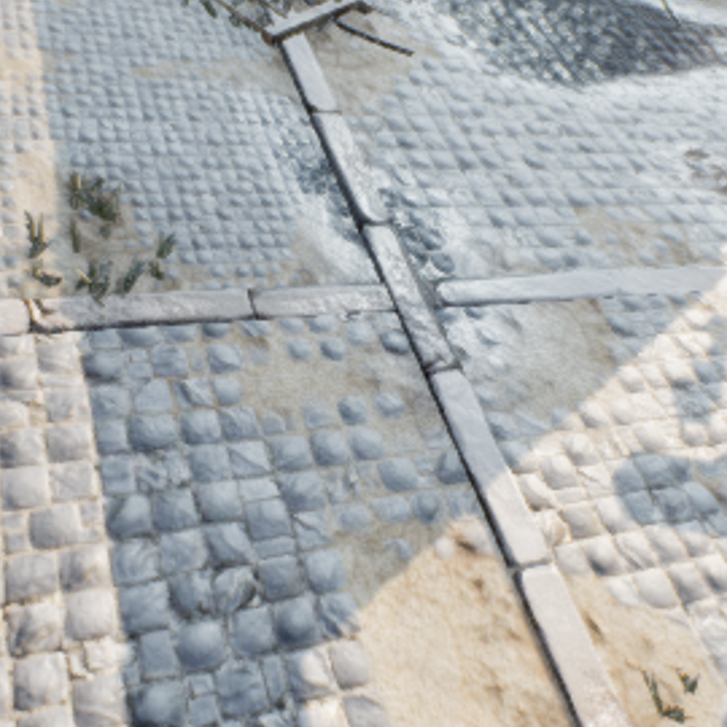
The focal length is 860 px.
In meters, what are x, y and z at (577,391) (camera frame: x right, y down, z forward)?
(1.54, 0.17, 6.28)

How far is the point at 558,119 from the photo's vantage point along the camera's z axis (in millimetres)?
8614

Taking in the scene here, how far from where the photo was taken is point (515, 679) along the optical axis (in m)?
4.82

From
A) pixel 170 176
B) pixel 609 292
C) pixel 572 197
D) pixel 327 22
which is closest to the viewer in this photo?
pixel 170 176

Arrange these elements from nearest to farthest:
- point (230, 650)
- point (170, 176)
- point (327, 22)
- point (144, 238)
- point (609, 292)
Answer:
point (230, 650)
point (144, 238)
point (170, 176)
point (609, 292)
point (327, 22)

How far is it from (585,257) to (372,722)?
4.33 meters

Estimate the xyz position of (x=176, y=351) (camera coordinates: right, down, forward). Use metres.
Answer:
(-1.19, -0.11, 5.47)

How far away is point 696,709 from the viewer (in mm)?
5027

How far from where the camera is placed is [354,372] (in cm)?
578

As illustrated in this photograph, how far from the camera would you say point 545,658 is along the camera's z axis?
16.2 feet

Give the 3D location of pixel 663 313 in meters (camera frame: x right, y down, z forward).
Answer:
(2.47, -0.45, 7.13)

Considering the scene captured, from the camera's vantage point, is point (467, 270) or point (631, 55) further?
point (631, 55)

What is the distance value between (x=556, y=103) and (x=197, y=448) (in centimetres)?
574

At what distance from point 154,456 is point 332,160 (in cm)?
319

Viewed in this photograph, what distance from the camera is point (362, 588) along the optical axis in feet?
16.0

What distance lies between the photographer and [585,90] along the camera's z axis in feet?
30.1

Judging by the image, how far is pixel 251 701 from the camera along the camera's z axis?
171 inches

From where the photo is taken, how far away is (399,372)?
5903mm

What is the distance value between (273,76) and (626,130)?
12.4 ft

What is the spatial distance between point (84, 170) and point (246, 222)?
49.1 inches

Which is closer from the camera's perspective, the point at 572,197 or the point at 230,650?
the point at 230,650

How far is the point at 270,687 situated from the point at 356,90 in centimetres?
545

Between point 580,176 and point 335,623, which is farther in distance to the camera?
point 580,176
